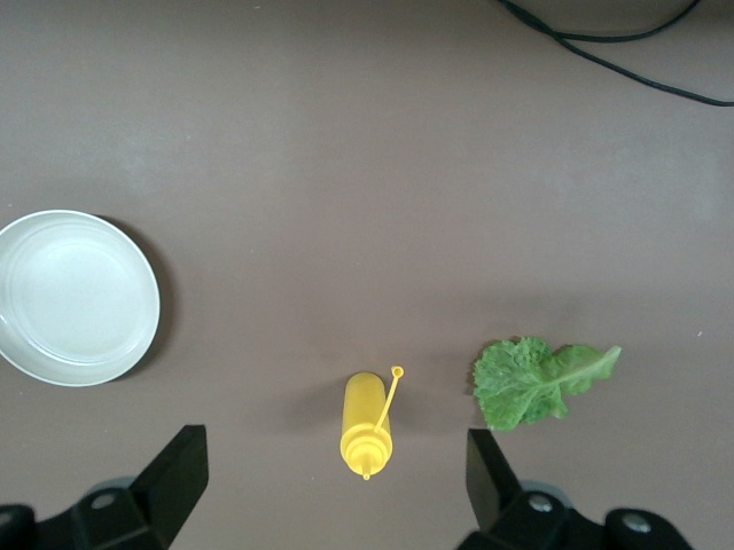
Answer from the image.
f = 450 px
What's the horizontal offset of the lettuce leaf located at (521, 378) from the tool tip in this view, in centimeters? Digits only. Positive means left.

-19.4

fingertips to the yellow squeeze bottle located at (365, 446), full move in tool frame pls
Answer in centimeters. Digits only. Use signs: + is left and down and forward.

[-0.9, 11.7, 21.8]

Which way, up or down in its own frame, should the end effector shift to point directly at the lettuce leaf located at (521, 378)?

down

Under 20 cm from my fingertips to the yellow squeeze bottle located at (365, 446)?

No

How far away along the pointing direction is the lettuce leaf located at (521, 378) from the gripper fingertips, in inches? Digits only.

13.8

